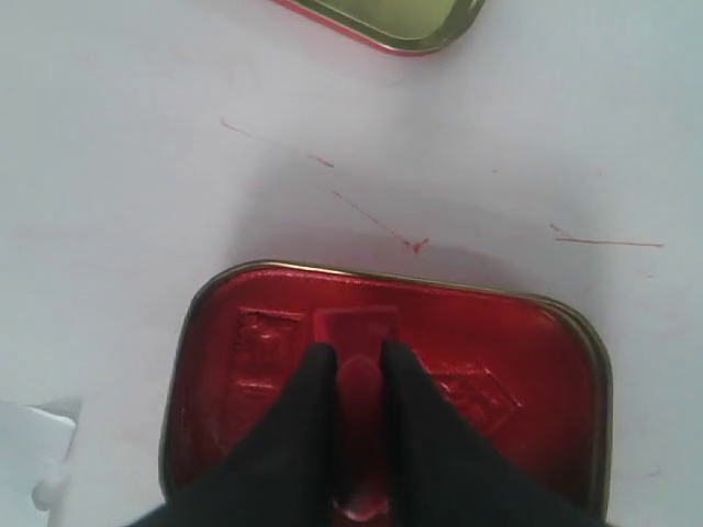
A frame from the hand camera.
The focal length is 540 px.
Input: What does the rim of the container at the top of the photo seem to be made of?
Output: Shiny metal
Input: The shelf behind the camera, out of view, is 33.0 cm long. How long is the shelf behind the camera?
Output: 33.0 cm
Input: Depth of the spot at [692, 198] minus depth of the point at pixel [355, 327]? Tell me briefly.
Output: Estimated 8.2 cm.
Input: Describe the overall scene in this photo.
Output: A close-up view looks down on a pale surface with several thin red marks on it. A rounded-corner container with a red interior fills the lower part, with dark gripper fingers and a red item over it. The corner of another container shows at the top, and something whitish sits at the left edge.
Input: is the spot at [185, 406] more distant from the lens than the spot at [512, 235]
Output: No
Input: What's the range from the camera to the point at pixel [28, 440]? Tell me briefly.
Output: 18.2 cm or so.
